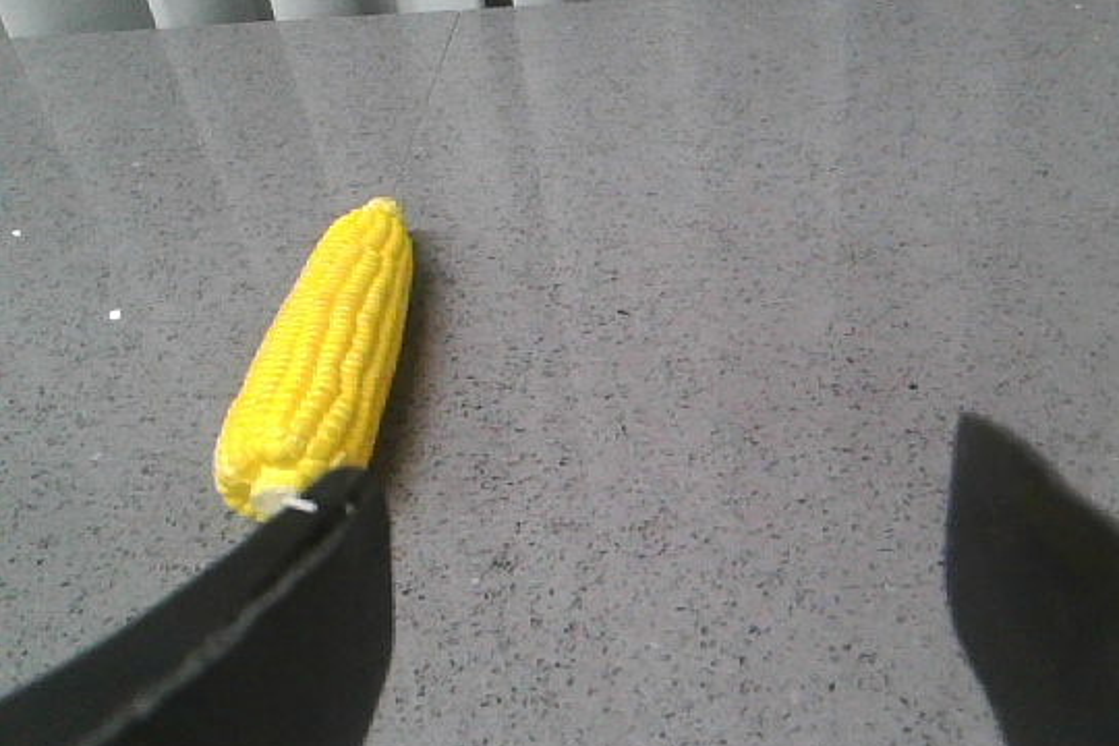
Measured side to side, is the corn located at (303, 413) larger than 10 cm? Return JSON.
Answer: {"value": false}
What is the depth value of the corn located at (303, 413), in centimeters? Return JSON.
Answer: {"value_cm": 33.8}
